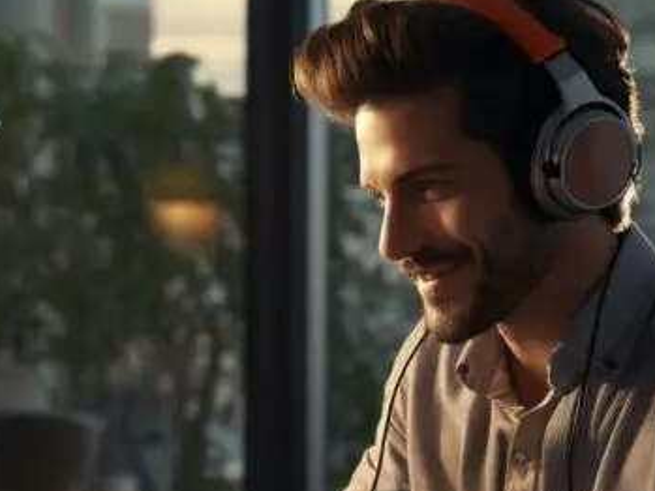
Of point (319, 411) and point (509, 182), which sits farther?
point (319, 411)

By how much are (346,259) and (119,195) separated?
656 mm

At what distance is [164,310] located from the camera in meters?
5.03

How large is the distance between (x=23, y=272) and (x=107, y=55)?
1.78 ft

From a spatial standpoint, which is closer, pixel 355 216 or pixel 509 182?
pixel 509 182

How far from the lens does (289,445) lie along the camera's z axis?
4.68 metres

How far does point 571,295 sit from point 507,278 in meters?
0.07

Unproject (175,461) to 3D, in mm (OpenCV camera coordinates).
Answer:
(-309, 442, 5008)

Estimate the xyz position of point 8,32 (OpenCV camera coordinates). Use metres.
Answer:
(-0.70, -0.47, 5.42)

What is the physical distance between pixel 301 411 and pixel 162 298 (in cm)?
48

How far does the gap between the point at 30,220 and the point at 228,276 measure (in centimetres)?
64

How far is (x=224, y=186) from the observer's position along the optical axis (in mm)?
4876

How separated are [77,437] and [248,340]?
0.70 metres

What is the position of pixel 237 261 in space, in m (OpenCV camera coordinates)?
(-0.18, 0.03, 4.85)

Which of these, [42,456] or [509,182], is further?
[42,456]

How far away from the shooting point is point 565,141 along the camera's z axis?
231 cm

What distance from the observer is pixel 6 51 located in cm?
540

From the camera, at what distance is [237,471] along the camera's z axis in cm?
486

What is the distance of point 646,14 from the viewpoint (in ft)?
13.6

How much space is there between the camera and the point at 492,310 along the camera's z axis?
236 centimetres

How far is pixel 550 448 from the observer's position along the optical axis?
7.67ft
